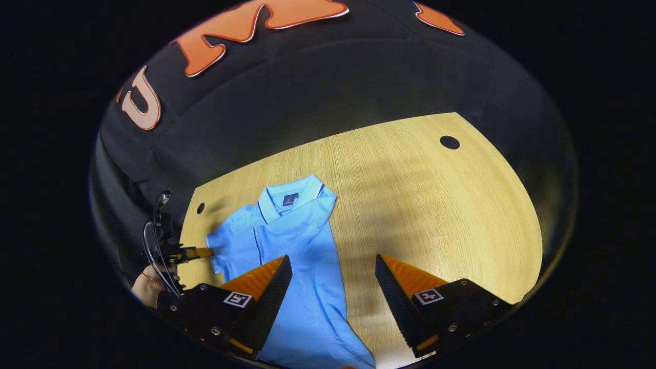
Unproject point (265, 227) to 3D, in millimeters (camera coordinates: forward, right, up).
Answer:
(331, -138, -96)

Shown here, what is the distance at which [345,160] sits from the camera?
39.0 cm

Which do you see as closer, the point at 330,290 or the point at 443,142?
the point at 330,290

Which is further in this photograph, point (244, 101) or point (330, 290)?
point (244, 101)

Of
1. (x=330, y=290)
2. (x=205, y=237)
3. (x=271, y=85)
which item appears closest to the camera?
(x=330, y=290)

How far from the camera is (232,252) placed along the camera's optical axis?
317 millimetres

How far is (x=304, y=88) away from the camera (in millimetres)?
296

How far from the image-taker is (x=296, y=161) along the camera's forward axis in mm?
447

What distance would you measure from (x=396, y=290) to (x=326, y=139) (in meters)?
0.459

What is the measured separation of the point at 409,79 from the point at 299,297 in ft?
1.839

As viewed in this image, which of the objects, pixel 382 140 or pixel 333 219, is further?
pixel 382 140

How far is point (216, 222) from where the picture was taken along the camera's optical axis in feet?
1.324

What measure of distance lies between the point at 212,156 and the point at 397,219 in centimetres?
56.3

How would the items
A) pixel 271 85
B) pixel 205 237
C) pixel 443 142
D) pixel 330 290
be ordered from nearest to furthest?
pixel 330 290 → pixel 271 85 → pixel 443 142 → pixel 205 237

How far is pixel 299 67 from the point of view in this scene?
0.241 m

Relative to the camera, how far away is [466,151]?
28.7 cm

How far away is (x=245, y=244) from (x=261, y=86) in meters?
0.401

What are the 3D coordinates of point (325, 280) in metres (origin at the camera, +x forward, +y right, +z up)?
(0.230, -0.005, -0.171)

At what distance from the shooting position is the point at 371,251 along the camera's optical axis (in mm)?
244

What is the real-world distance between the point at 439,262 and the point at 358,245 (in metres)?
0.144

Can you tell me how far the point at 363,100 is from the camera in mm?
345

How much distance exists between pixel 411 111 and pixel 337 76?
0.830ft

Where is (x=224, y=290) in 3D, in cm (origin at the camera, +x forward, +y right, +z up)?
(6.6, -6.4, -7.0)
